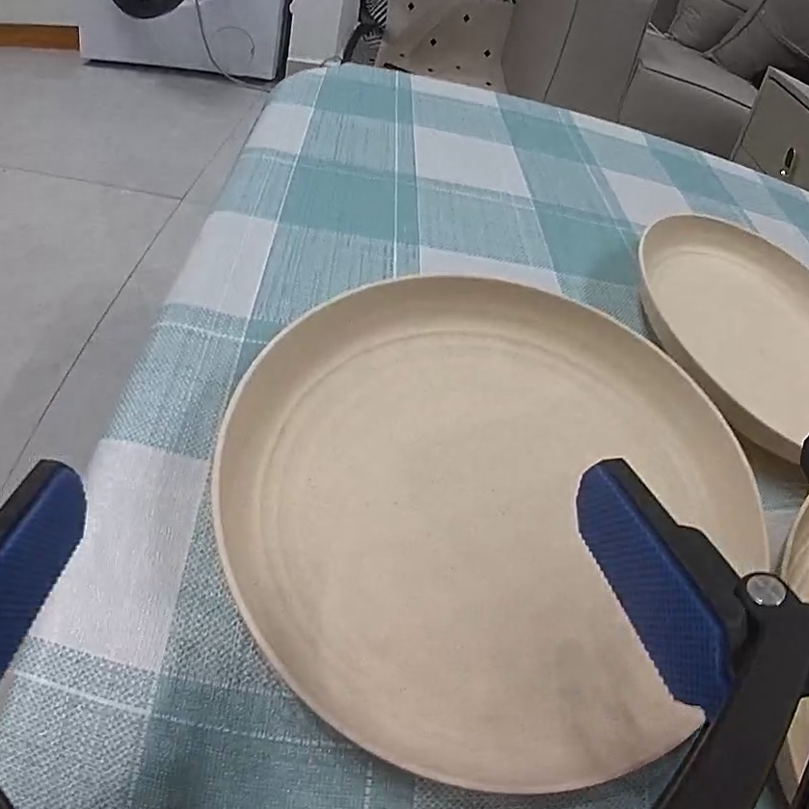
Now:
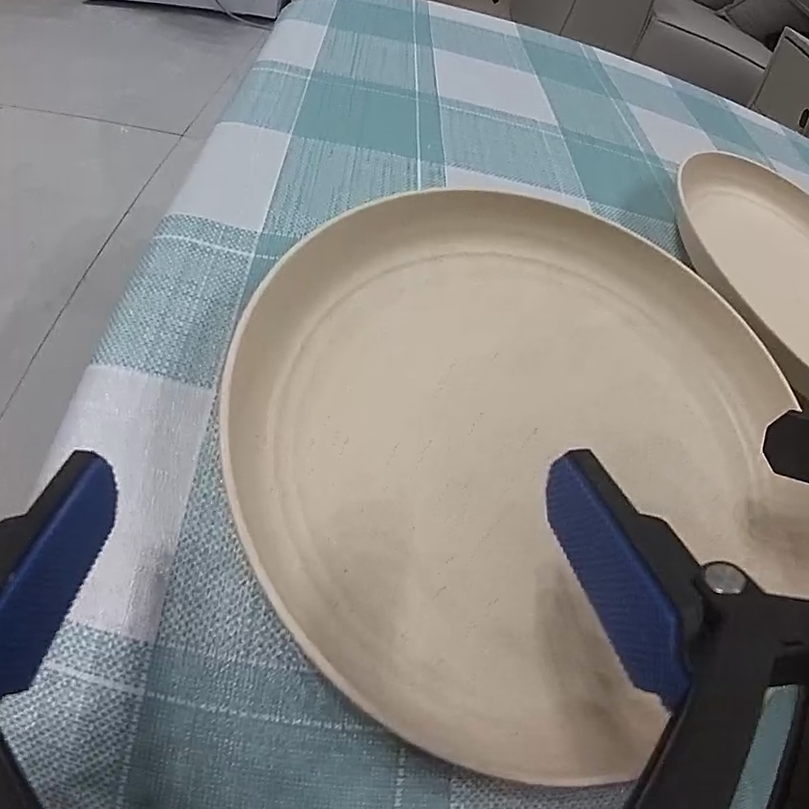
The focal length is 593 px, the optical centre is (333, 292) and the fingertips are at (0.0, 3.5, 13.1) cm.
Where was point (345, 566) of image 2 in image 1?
[323, 609]
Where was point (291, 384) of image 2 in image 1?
[276, 455]
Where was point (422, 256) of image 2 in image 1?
[395, 336]
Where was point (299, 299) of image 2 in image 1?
[283, 380]
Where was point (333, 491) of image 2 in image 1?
[313, 546]
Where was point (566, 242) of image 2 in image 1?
[529, 319]
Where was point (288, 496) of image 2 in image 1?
[273, 551]
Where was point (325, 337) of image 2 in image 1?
[306, 413]
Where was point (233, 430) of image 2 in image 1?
[224, 494]
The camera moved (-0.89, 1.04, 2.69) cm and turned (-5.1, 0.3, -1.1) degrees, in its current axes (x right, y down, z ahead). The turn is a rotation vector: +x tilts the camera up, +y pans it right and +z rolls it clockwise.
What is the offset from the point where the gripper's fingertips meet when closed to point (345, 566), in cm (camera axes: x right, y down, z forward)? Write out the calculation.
Match in image 1: (323, 609)
Lens distortion: too large to triangulate
Depth: about 13.8 cm
Right of the camera: about 0.3 cm
Down from the camera: about 6.9 cm
Offset = (right, down, depth) - fingertips = (0.3, 6.9, 13.8) - (0.0, 3.5, 13.1) = (0.3, 3.4, 0.7) cm
Between the fingers? no
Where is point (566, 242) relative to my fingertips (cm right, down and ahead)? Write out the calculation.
Match in image 1: (529, 319)
Lens distortion: too large to triangulate
Depth: about 21.7 cm
Right of the camera: about 9.1 cm
Down from the camera: about -1.9 cm
Offset = (right, down, depth) - fingertips = (9.1, -1.9, 21.7) - (0.0, 3.5, 13.1) = (9.1, -5.4, 8.6) cm
Between the fingers? no
